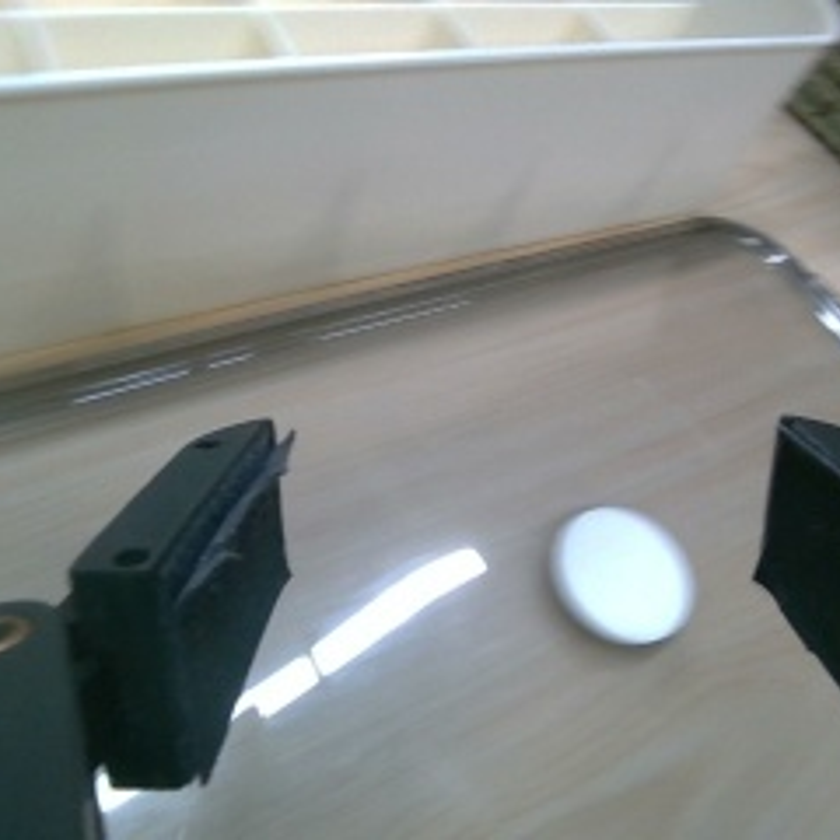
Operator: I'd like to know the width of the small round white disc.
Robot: Something like 3.6 cm.
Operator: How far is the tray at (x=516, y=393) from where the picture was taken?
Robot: Its depth is about 21.6 cm.
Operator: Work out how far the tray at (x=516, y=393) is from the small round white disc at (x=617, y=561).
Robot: Approximately 5.7 cm.
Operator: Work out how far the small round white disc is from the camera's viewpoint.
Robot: It's 18.5 cm away.
